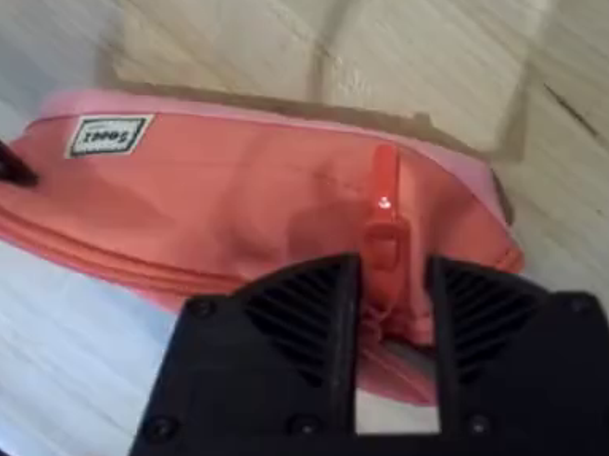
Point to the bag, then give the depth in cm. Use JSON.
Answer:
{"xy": [221, 196], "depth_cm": 22.2}

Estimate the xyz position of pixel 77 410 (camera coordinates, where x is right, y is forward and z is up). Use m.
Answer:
(-0.149, 0.414, -0.122)

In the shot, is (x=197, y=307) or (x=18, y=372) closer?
(x=197, y=307)

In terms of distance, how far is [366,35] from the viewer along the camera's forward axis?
0.232 meters

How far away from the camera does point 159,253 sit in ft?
0.703

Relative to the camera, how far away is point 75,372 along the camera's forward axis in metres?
0.396

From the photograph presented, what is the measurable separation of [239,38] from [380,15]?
0.208 feet

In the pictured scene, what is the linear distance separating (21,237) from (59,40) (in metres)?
0.126

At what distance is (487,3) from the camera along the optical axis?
209mm

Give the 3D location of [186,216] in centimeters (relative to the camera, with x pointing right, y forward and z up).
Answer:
(-4.2, 22.0, 0.4)

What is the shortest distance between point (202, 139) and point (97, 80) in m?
0.091

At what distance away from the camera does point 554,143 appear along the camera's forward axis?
22.2 centimetres

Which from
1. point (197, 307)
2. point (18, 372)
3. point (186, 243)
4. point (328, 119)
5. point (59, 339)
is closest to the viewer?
point (197, 307)

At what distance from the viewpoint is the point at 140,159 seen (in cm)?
22.9

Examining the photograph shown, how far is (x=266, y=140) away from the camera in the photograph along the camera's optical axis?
0.221 metres

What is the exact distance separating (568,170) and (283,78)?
0.126m

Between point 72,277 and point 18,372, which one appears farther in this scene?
point 18,372

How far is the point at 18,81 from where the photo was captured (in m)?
0.307
